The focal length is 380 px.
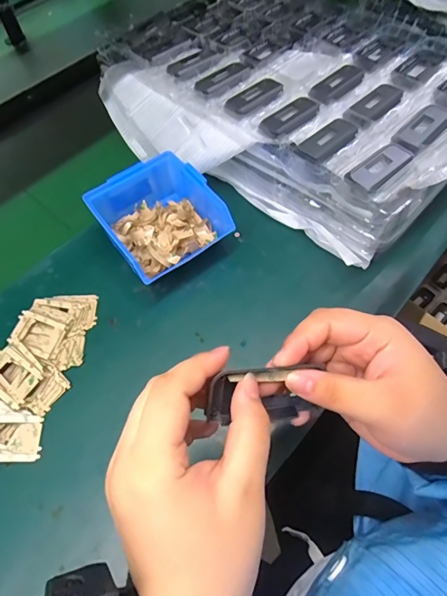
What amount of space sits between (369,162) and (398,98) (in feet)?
0.411

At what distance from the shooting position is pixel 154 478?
177 millimetres

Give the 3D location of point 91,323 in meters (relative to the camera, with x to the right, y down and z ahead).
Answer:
(-0.144, 0.028, 0.422)

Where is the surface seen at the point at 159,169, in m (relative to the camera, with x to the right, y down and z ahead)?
(-0.079, -0.160, 0.470)

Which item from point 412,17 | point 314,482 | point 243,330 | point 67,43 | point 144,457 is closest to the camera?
point 144,457

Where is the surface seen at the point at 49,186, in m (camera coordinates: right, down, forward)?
(-0.254, -0.162, 0.555)

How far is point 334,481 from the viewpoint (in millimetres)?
461

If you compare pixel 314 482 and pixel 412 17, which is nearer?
pixel 314 482

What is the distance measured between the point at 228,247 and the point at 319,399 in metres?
0.271

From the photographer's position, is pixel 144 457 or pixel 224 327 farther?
pixel 224 327

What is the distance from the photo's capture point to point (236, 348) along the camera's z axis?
401 millimetres

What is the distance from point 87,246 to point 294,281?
9.92 inches

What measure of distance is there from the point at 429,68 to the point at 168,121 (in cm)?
33.7

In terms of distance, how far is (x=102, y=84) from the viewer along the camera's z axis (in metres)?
0.544

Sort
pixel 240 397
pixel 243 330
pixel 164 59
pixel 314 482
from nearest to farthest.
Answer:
1. pixel 240 397
2. pixel 243 330
3. pixel 314 482
4. pixel 164 59

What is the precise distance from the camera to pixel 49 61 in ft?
2.671

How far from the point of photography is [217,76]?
493mm

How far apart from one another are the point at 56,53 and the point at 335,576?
101.8 cm

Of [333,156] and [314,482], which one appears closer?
[333,156]

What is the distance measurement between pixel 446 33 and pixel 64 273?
0.720 m

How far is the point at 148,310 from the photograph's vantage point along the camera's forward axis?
0.427 m

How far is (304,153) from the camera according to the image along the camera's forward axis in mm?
406

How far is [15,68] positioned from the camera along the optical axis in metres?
0.769
